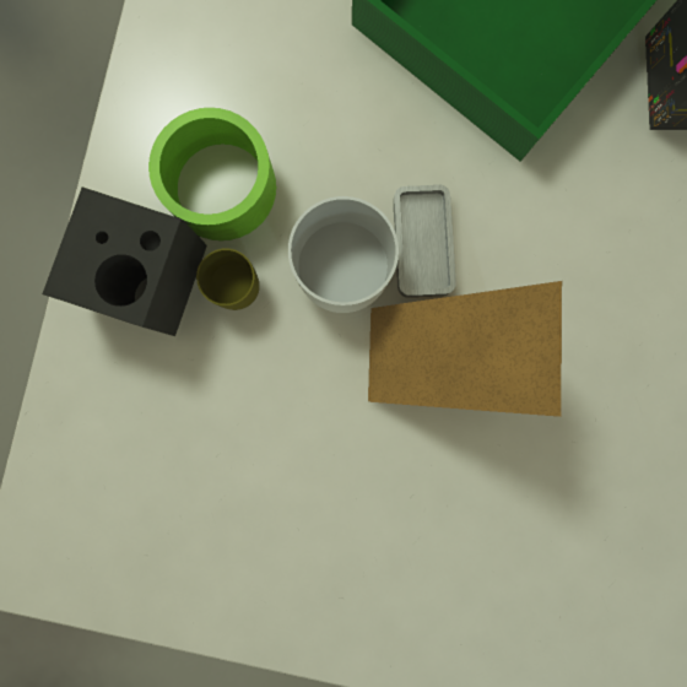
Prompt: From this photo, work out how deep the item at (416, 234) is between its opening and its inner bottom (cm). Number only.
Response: 0.8

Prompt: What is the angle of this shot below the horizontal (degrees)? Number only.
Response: 86

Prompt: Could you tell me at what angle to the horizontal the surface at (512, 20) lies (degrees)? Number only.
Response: 0

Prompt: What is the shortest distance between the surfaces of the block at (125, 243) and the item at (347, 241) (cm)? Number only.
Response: 7.5

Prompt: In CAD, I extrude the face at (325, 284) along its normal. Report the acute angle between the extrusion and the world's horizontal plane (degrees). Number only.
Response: 90

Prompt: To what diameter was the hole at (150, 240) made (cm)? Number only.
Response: 1.5

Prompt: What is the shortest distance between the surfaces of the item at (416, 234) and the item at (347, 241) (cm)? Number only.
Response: 0.5

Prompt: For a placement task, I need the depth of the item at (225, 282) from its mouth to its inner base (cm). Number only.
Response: 3.5

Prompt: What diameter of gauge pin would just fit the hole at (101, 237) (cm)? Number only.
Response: 0.9

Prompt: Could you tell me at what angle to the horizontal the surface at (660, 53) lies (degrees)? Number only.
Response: 90

